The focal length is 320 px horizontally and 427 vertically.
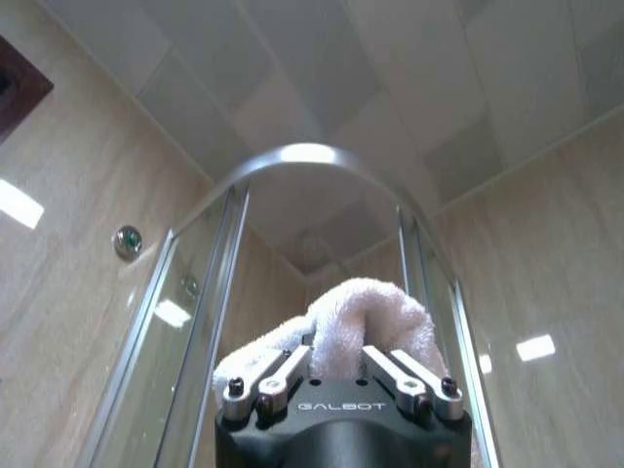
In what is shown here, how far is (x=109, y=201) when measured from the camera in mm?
1118

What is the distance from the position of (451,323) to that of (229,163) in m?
1.051

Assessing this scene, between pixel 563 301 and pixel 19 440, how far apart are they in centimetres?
149.5

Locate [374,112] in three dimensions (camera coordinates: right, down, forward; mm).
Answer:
(226, -384, 1274)

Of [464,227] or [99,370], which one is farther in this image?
[464,227]

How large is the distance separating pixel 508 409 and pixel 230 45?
129.5cm

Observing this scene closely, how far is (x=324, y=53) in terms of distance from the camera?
117.0 centimetres

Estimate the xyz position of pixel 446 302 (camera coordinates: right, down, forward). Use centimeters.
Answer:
(45.3, 16.4, 113.4)

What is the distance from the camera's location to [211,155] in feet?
4.734

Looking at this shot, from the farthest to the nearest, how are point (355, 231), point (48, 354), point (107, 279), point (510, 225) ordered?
point (355, 231), point (510, 225), point (107, 279), point (48, 354)

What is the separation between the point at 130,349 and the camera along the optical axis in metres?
0.996

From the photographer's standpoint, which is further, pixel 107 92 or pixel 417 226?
pixel 107 92

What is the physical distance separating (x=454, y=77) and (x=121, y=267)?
1.279m

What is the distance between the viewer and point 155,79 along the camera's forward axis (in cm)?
126.5

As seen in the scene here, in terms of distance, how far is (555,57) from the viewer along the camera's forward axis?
1085 mm

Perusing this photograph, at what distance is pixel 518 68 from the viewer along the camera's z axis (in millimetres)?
1119

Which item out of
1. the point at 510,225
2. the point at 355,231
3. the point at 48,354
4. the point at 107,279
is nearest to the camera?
the point at 48,354

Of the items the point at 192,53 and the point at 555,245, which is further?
the point at 192,53

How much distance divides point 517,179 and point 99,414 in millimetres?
1553

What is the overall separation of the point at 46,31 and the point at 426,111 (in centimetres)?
140.8

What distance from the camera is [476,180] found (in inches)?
53.93

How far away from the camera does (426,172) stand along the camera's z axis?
4.550 ft

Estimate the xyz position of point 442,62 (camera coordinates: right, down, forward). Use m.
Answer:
(0.444, -0.479, 1.144)
